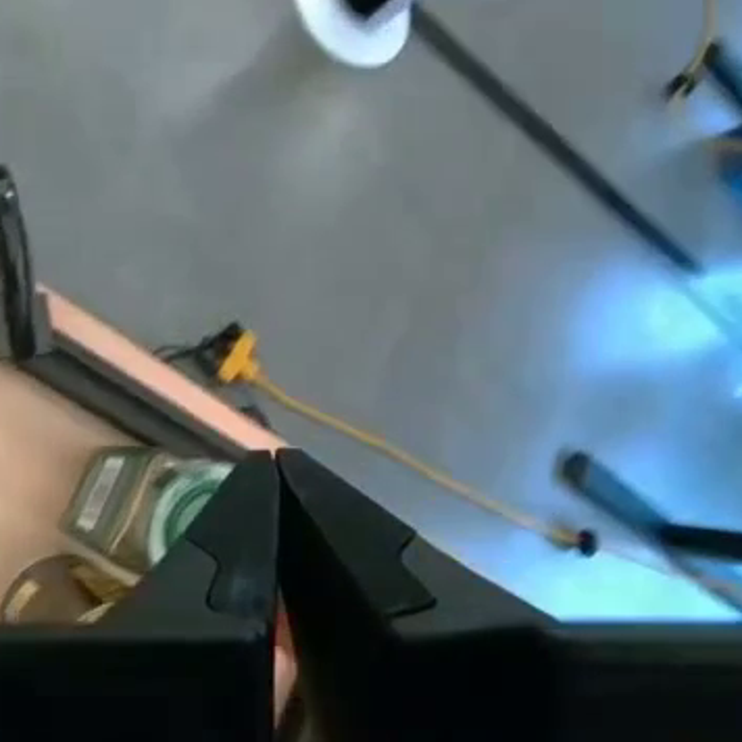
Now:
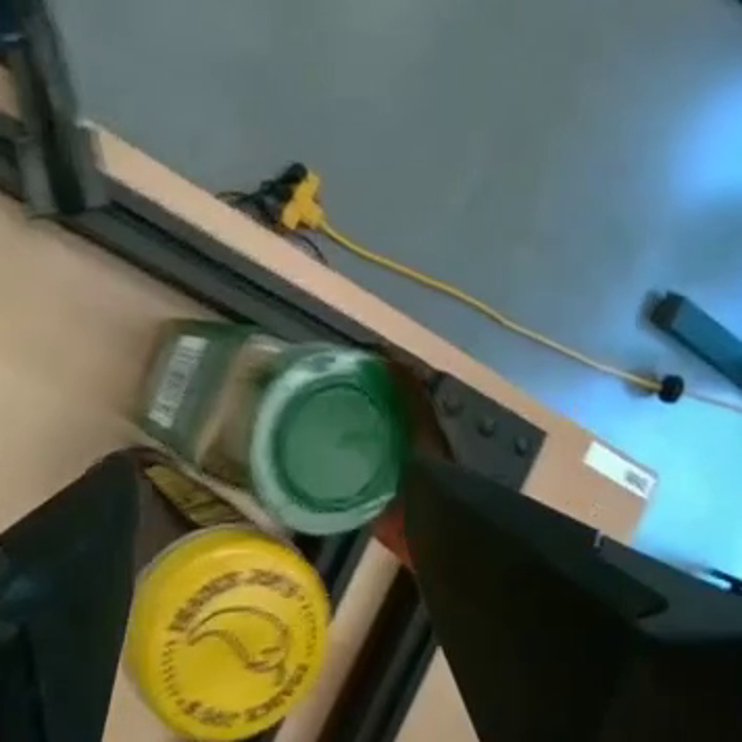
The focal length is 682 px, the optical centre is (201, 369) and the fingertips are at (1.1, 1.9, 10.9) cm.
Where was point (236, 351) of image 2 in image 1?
[145, 467]
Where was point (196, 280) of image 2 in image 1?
[124, 415]
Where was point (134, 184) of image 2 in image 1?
[76, 337]
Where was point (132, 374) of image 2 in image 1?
[66, 491]
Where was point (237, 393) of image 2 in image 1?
[143, 500]
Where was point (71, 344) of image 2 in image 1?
[15, 464]
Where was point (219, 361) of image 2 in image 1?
[132, 476]
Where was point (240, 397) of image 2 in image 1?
[144, 502]
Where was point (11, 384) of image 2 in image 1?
out of view
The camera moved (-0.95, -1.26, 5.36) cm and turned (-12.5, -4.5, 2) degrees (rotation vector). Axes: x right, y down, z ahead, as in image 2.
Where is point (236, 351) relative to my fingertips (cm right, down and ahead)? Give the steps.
Same point in image 1: (145, 467)
Lens distortion: small
Without the rotation = (145, 467) rotated by (12.5, 4.5, -2) degrees = (200, 318)
Shift in x = 200 - 236 = -36 px
Pixels from centre = 200 - 201 = -1 px
Depth = (focal length · move right - pixels from centre · move ahead) / shift = (682 · (-0.95) - (-1) · 5.36) / (-36) = (-647.9 - (-5.36)) / (-36) = -642.54 / (-36) = 17.8 cm
Right of the camera = (x - centre x) · depth / focal length = (236 - 201) · 17.8 / 682 = 0.9 cm
Down from the camera = (y - centre y) · depth / focal length = (351 - 369) · 17.8 / 682 = -0.5 cm
From the fingertips = (right, down, depth) - fingertips = (0.9, -0.5, 17.8) - (1.1, 1.9, 10.9) = (-0.2, -2.4, 6.9) cm
If I closed now, would that point be between the fingertips? no
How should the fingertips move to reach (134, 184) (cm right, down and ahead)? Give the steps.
Same point in image 1: (76, 337)
Lens distortion: small
Without the rotation = (76, 337) rotated by (12.5, 4.5, -2) degrees = (124, 189)
Shift in x = 124 - 134 = -10 px
Pixels from centre = 124 - 201 = -77 px
Depth = (focal length · move right - pixels from centre · move ahead) / shift = (682 · (-0.95) - (-77) · 5.36) / (-10) = (-647.9 - (-412.72)) / (-10) = -235.18 / (-10) = 23.5 cm
Right of the camera = (x - centre x) · depth / focal length = (134 - 201) · 23.5 / 682 = -2.3 cm
Down from the camera = (y - centre y) · depth / focal length = (184 - 369) · 23.5 / 682 = -6.4 cm
From the fingertips = (right, down, depth) - fingertips = (-2.3, -6.4, 23.5) - (1.1, 1.9, 10.9) = (-3.4, -8.3, 12.6) cm
If I closed now, would that point be between the fingertips? no
